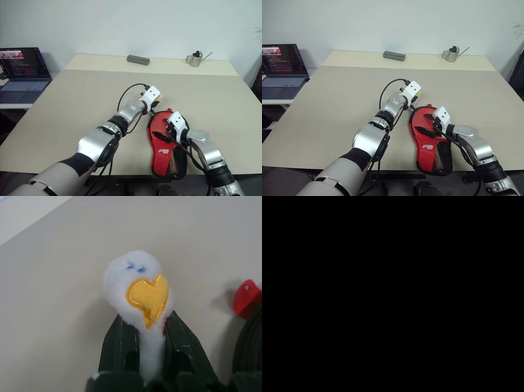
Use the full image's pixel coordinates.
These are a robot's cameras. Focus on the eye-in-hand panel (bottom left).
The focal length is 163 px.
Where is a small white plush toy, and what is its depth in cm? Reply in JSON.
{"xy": [139, 285], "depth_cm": 7.6}
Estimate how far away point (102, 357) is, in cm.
6.2
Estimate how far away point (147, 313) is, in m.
0.074
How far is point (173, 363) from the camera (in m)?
0.064
